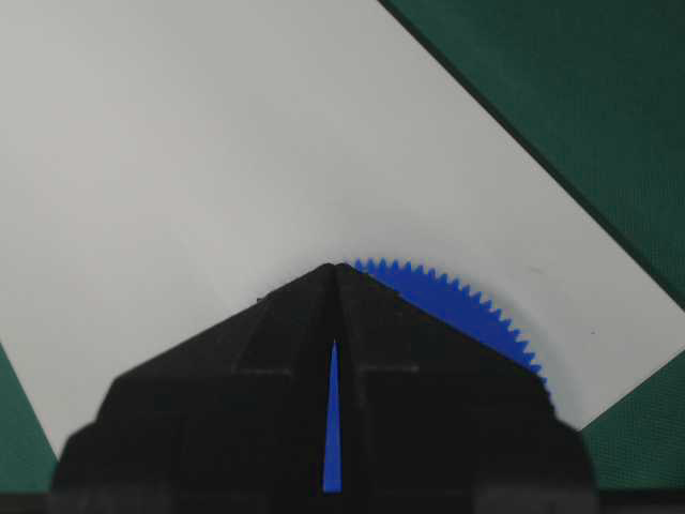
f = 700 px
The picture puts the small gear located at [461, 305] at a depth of 27.2 centimeters.
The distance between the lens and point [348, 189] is 30.7 centimeters.
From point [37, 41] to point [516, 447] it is 36.7 centimeters.
